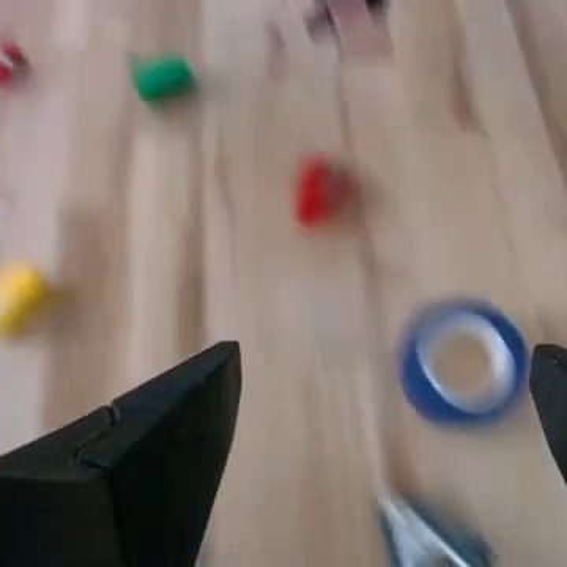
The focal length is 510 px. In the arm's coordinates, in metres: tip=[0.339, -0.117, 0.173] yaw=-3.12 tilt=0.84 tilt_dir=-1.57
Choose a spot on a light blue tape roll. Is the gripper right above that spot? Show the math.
Light blue tape roll: at (471, 317)
Where the gripper would land: (360, 482)
Gap right in the picture ~ 0.057 m
Gap up in the picture ~ 0.075 m
Picture right, in the arm's axes = (cos(yaw), sin(yaw)) = (cos(-3.12), sin(-3.12)) = (-1.000, -0.022)
Picture up, in the arm's axes = (-sin(yaw), cos(yaw)) = (0.022, -1.000)
Move = gap right * picture right + gap up * picture up = 0.057 * (-1.000, -0.022) + 0.075 * (0.022, -1.000) = (-0.055, -0.076) m
Goal = tip + move = (0.339, -0.117) + (-0.055, -0.076) = (0.284, -0.193) m
Length of the move = sqrt((-0.055)**2 + (-0.076)**2) = 0.094 m
Lined up (within 0.02 m)? 0.094 >= 0.02, so no
